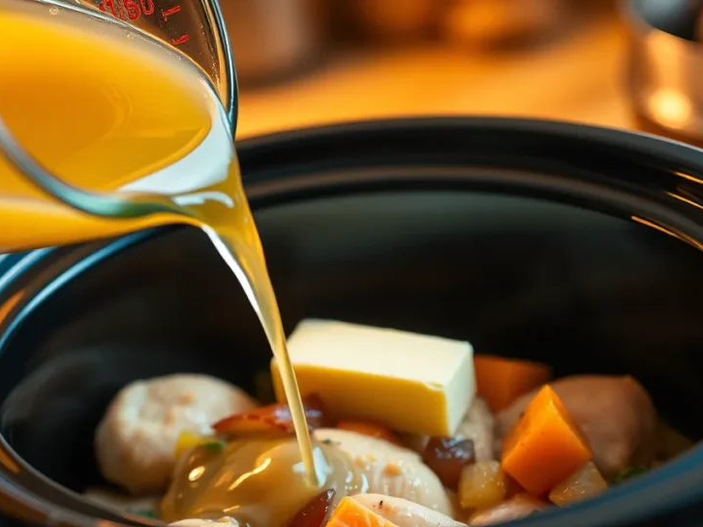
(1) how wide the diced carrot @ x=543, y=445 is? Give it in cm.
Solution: About 2.6cm.
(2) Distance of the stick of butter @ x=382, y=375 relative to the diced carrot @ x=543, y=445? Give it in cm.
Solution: Approximately 5.9cm.
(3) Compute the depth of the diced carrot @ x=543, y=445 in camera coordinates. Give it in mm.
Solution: Looks like 535mm.
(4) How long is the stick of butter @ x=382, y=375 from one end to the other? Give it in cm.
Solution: Maybe 6.6cm.
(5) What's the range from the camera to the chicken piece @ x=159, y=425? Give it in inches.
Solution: About 22.5in.
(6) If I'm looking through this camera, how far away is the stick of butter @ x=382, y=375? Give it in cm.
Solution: 56.5cm or so.
